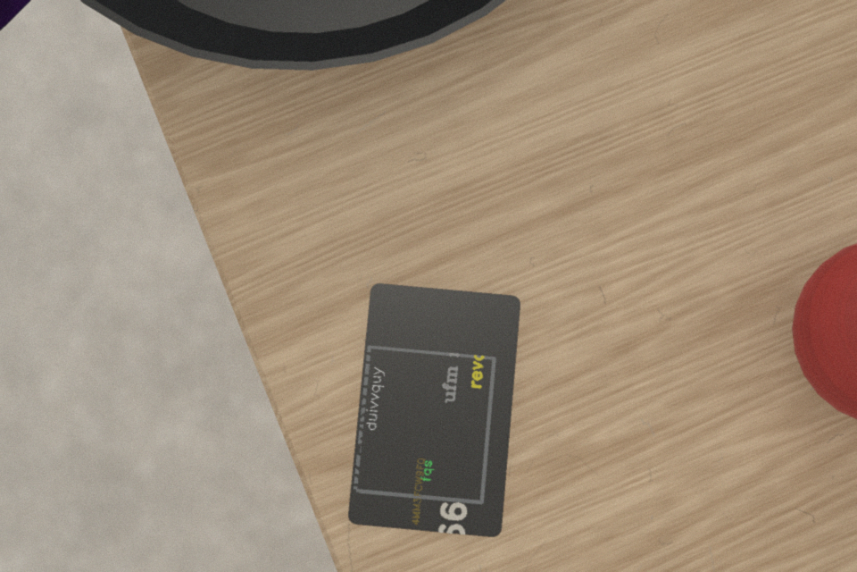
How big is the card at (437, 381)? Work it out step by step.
Real span ≈ 8.5 cm
Endpoints: (424, 530), (446, 289)
Span in pixels = √((446 − 424)² + (530 − 289)²) = 242 px
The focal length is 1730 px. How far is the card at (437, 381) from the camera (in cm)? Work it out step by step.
Depth = focal length × real span / span in pixels = 1730 × 8.5 / 242 = 60.8 cm
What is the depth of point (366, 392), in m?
0.614
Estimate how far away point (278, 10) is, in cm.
63.6
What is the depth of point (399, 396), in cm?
61.4
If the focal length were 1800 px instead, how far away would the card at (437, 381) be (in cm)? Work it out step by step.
Depth = focal length × real span / span in pixels = 1800 × 8.5 / 242 = 63.2 cm
